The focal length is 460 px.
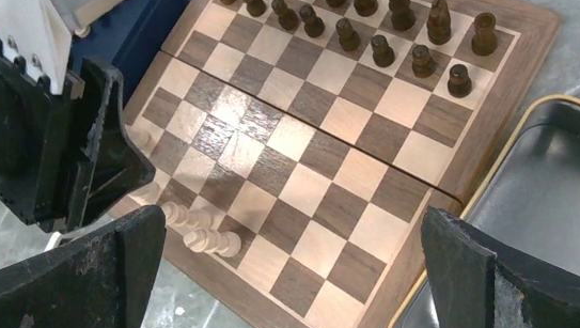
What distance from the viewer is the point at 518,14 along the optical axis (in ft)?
1.014

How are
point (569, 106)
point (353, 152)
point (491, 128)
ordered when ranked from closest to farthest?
1. point (569, 106)
2. point (491, 128)
3. point (353, 152)

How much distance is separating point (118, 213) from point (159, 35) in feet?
0.520

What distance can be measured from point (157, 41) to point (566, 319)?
40.6cm

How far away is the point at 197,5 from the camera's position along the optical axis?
1.367 feet

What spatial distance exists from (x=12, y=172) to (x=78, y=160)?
30mm

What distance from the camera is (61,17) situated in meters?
0.200

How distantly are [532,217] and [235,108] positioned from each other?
23.0cm

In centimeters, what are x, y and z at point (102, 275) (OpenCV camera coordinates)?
(-4.3, 2.6, 10.8)

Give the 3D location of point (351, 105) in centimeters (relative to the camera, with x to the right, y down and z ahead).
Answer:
(4.6, -4.3, 33.7)

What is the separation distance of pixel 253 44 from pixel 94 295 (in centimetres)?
30.7

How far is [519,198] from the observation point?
11.71 inches

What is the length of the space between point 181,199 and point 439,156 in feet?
0.656

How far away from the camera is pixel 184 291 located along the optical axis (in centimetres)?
37.7

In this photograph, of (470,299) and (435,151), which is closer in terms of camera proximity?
(470,299)

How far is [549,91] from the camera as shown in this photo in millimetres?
313

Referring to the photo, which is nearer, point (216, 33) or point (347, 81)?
point (347, 81)

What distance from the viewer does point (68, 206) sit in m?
0.258

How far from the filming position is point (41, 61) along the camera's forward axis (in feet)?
0.705

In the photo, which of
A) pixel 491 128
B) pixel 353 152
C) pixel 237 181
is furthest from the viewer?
pixel 237 181

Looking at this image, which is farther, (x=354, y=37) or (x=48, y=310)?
(x=354, y=37)

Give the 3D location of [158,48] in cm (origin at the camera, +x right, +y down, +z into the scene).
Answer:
(-11.7, -10.4, 42.0)

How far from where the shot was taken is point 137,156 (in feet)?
1.017
